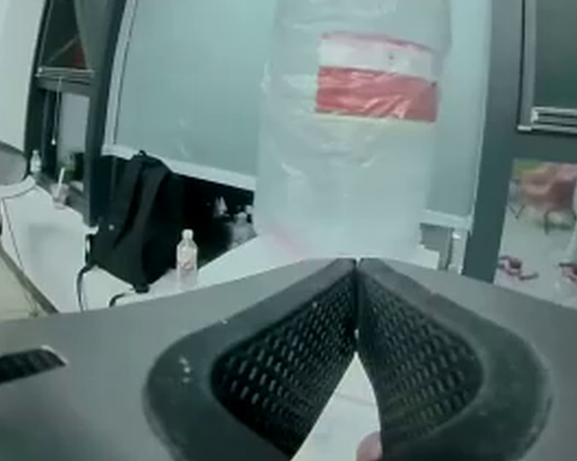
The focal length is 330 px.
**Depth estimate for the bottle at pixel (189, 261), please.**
124 centimeters

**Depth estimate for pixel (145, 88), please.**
140 centimeters

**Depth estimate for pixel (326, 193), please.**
39 centimeters

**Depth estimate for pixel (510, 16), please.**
58 centimeters

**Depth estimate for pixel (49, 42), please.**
181 centimeters

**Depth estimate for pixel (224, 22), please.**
110 centimeters

